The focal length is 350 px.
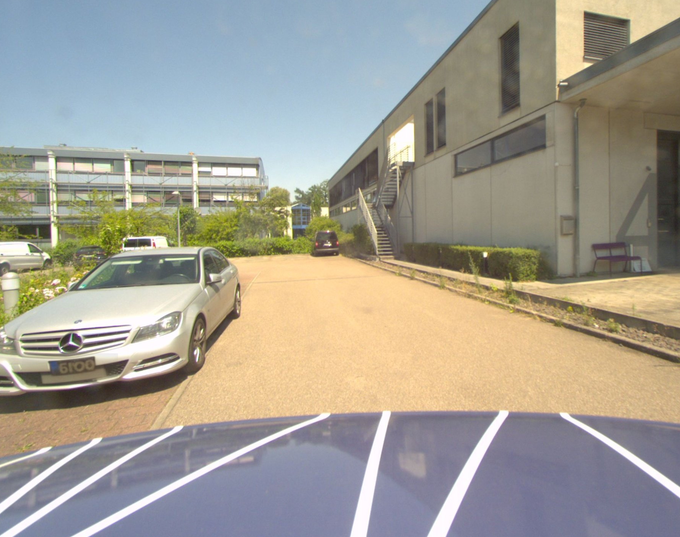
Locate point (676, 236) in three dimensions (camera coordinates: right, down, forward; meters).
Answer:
(10.55, -0.96, 9.45)

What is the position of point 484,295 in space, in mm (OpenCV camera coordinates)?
(3571, 658, 8133)

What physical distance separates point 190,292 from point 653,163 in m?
12.1

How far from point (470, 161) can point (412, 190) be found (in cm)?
457

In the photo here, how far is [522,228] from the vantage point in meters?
9.70

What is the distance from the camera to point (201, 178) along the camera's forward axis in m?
38.0

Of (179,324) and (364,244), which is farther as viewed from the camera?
(364,244)

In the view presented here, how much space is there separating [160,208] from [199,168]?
5647mm

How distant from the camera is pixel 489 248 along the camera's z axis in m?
11.5

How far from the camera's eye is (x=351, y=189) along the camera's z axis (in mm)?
37294

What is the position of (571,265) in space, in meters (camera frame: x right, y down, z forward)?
(6.26, -0.07, 8.55)

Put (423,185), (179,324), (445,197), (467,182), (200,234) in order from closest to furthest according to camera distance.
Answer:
(179,324), (467,182), (445,197), (423,185), (200,234)

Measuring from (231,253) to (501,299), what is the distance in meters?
24.0

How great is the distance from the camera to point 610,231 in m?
8.66

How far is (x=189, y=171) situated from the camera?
4337 cm

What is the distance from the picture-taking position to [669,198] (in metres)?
9.28

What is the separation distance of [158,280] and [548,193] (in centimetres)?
933

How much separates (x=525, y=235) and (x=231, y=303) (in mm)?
8206

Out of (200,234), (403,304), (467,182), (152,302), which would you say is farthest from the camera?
(200,234)

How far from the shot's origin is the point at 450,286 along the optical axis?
9762mm

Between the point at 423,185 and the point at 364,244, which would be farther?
the point at 364,244

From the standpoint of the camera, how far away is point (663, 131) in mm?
8592

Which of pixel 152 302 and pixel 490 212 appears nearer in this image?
pixel 152 302
